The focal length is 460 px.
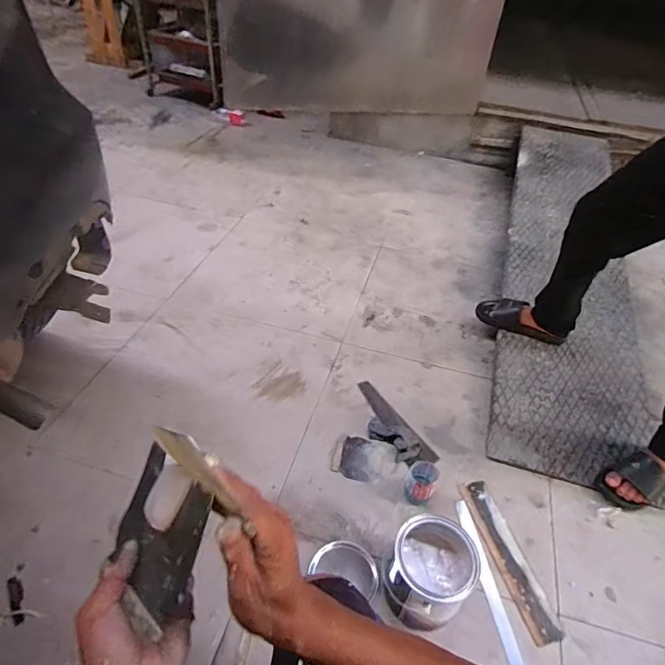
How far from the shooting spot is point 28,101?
1.887 ft

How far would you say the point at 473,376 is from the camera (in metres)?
1.295

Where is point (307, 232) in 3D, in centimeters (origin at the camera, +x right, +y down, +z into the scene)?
(-9.7, -38.4, 179.4)

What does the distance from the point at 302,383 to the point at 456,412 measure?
1.352ft

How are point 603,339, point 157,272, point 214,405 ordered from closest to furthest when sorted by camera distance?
point 214,405 → point 603,339 → point 157,272

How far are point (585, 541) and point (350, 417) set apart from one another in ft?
1.900

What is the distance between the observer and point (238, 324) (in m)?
1.394

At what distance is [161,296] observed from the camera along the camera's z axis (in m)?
1.457

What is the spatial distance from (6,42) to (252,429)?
0.832 m

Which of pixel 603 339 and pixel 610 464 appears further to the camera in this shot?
pixel 603 339

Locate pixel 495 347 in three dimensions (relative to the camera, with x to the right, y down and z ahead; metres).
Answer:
(0.484, 0.045, 1.383)

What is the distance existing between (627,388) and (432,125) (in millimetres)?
1586

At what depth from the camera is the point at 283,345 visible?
1.345 metres

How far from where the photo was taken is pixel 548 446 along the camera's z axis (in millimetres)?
1134

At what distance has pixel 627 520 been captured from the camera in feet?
3.347

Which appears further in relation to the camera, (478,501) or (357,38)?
(357,38)

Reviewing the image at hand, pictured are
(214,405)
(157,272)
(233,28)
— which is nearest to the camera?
(214,405)

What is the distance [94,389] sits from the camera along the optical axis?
3.875ft

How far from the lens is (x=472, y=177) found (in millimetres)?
2223

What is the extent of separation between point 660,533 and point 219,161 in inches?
83.95

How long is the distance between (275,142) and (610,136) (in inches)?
62.04

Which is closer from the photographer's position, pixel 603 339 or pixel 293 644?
pixel 293 644

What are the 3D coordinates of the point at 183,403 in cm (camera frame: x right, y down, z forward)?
(-37.2, 17.6, 116.0)
